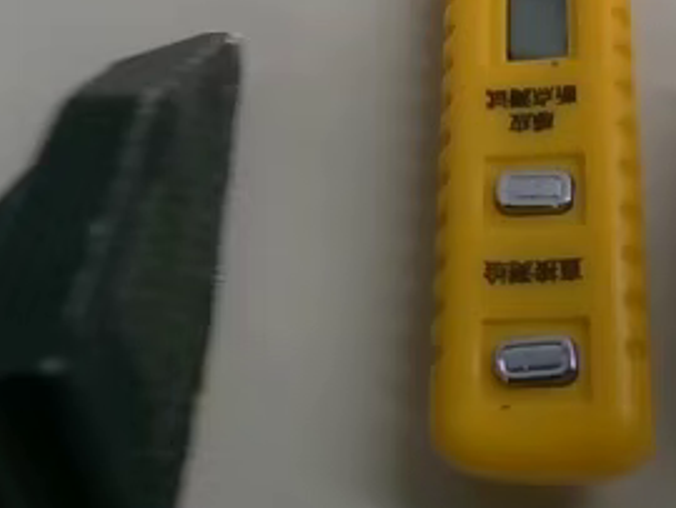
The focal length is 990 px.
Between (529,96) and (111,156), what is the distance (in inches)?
1.57

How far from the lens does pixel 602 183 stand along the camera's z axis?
86mm

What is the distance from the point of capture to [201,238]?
8.6 centimetres

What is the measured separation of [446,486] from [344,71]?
4.2cm

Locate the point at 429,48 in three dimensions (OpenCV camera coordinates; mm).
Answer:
(10, -22, 101)

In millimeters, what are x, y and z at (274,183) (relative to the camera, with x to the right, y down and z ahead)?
(-6, -7, 97)

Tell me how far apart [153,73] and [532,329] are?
3.9 cm

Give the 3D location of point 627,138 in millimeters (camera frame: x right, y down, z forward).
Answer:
(26, -10, 88)

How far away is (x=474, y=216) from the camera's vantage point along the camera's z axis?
8.8 centimetres

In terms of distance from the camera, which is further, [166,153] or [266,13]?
[266,13]

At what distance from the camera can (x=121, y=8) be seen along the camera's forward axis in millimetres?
103

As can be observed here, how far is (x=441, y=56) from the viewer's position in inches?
3.97

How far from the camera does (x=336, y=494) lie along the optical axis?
8.8 centimetres

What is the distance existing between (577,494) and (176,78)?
0.050 metres

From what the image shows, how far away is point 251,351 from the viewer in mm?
92

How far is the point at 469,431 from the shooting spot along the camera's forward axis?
8.3 cm

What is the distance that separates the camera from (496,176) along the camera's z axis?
8.8cm

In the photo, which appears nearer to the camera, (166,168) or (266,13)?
(166,168)

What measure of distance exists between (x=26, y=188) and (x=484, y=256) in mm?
38
